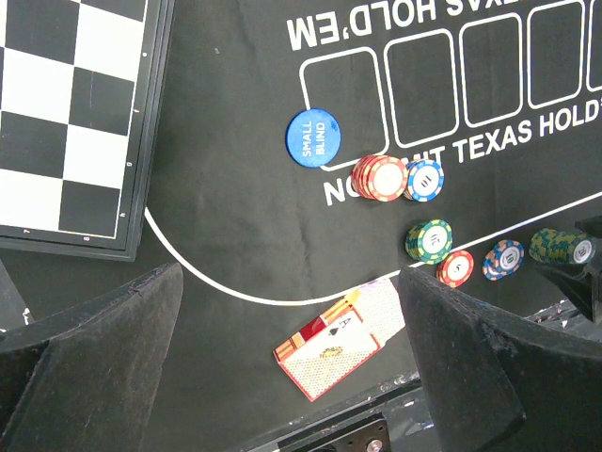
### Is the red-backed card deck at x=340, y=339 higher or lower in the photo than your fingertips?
Lower.

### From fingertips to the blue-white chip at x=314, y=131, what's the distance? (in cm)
19.4 cm.

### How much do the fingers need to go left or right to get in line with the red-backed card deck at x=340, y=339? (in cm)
Right 4.7 cm.

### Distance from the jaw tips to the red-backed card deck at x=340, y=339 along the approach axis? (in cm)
6.7 cm.

